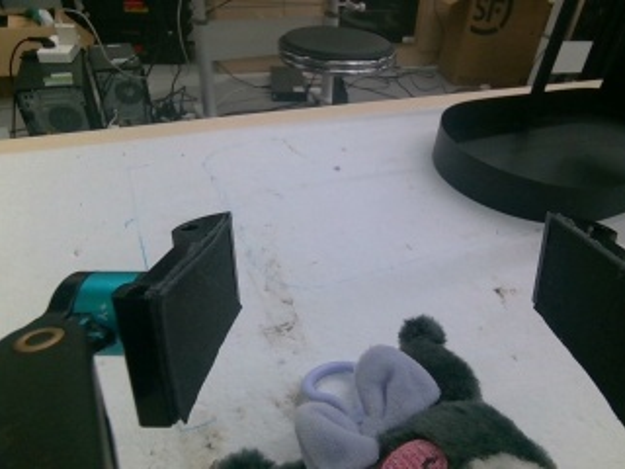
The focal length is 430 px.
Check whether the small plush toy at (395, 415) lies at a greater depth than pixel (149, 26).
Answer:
No
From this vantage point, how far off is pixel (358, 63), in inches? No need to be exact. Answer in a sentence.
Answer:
Seen from the camera, pixel (358, 63) lies at a depth of 42in.
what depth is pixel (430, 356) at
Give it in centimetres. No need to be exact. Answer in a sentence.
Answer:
The z-distance from the camera to pixel (430, 356) is 14cm.
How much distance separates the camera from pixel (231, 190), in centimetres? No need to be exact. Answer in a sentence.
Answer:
In camera coordinates, pixel (231, 190) has a depth of 30cm.
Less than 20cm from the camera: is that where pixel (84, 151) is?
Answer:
No
